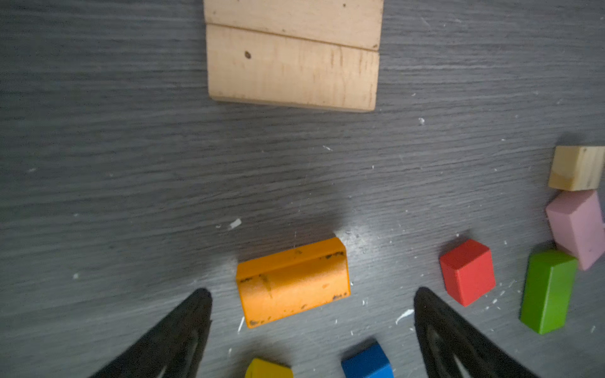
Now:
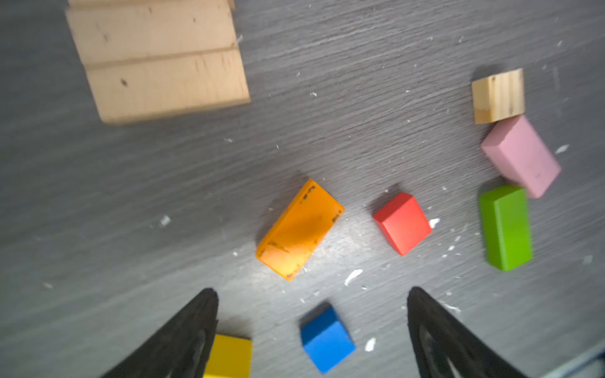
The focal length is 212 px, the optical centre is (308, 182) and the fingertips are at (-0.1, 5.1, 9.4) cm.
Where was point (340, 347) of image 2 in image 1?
out of view
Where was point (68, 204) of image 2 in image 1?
[129, 181]
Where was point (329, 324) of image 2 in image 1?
[379, 365]
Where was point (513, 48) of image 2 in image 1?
[596, 122]
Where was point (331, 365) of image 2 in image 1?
out of view
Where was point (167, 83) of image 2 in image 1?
[295, 69]
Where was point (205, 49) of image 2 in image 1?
[345, 43]
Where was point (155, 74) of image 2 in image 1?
[285, 54]
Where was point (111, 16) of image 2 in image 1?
out of view
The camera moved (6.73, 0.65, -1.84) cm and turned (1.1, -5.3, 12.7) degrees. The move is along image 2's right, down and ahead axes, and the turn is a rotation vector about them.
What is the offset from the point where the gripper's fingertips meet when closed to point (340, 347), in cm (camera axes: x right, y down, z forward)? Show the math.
In image 1: out of view, so can't triangulate
Depth ≈ 14.8 cm
Right of the camera ≈ 2.2 cm
Down from the camera ≈ 10.9 cm
Offset = (right, down, depth) − fingertips = (2.2, 10.9, 14.8) − (-0.1, 5.1, 9.4) = (2.3, 5.8, 5.4) cm
Between the fingers? no
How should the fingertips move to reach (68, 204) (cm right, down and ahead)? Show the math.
In image 1: (129, 181)
Lens distortion: small
Without the rotation = (129, 181) rotated by (-1.1, 5.3, -12.7) degrees = (164, 220)
Disparity in x = 164 − 68 = 96 px
Pixels from centre = 164 − 308 = -144 px
Depth = (focal length × move right − pixels from centre × move ahead) / disparity = (212 × 6.73 − (-144) × (-1.84)) / 96 = (1426.76 − 264.96) / 96 = 1161.8 / 96 = 12.1 cm
Right of the camera = (x − centre x) × depth / focal length = (68 − 308) × 12.1 / 212 = -13.7 cm
Down from the camera = (y − centre y) × depth / focal length = (204 − 182) × 12.1 / 212 = 1.3 cm
Offset = (right, down, depth) − fingertips = (-13.7, 1.3, 12.1) − (-0.1, 5.1, 9.4) = (-13.6, -3.8, 2.7) cm
Between the fingers? no
